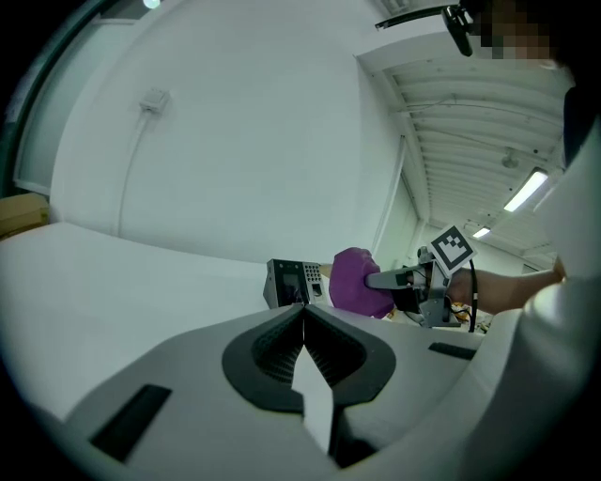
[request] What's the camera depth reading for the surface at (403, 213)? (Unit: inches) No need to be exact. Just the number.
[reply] 100
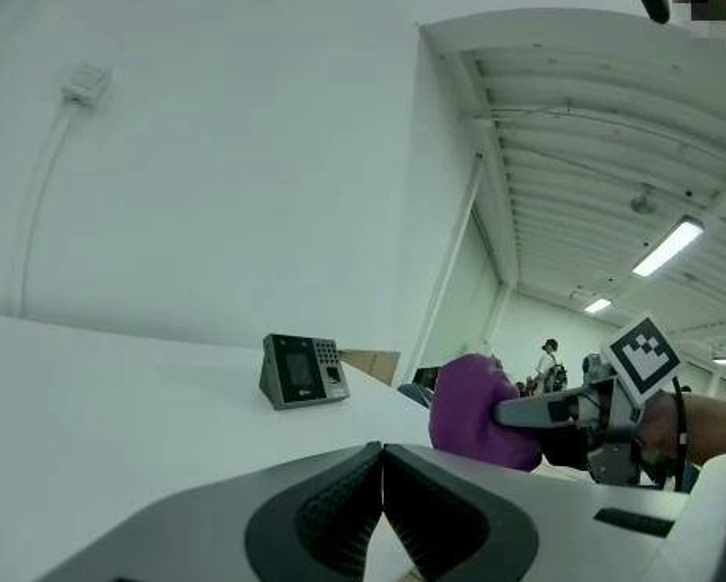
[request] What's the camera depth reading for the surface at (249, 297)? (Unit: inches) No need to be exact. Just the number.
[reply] 28
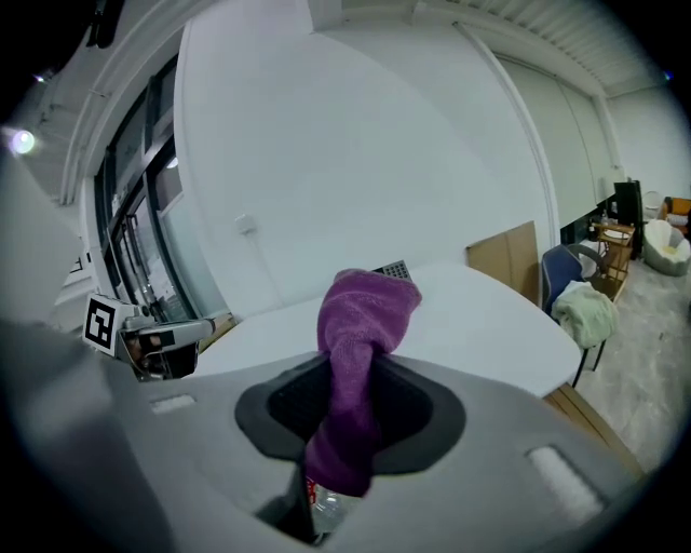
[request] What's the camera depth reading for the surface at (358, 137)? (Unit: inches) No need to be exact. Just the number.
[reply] 27
